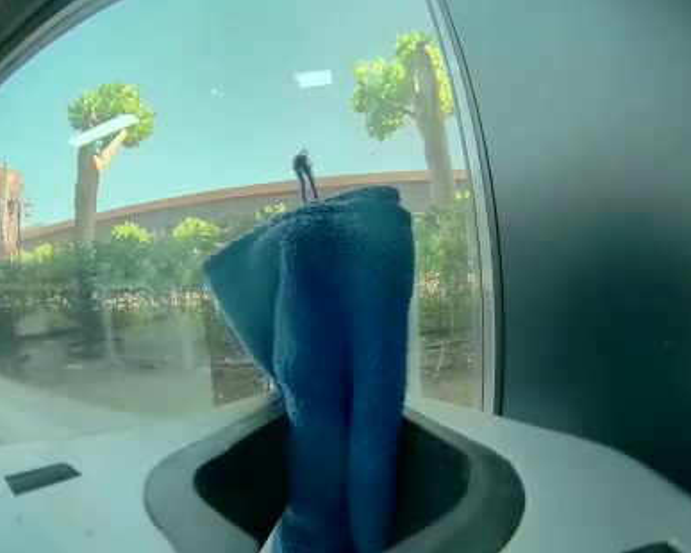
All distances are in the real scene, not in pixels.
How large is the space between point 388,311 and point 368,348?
12mm

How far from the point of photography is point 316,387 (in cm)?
7.9

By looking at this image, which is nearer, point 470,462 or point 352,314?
point 470,462

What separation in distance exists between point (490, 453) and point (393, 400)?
3.1 centimetres

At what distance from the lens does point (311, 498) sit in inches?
3.04

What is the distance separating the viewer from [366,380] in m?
0.08

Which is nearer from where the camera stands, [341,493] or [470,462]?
[470,462]

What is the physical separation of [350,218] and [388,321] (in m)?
0.03

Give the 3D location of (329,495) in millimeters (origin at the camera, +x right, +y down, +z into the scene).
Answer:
(-5, 73, 76)

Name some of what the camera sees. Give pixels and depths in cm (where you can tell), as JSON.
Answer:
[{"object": "cloth", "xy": [329, 384], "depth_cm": 7.9}, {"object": "glass", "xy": [197, 222]}]

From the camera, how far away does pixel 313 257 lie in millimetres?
83

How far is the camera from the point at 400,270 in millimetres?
81

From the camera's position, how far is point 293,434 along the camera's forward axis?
81mm

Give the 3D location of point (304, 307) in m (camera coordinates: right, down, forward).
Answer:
(-0.013, 0.010, 0.082)

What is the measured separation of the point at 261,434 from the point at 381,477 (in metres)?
0.04

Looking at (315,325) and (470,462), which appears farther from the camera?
(315,325)

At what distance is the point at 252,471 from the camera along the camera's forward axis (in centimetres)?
6.7

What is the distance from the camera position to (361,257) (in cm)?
8.1
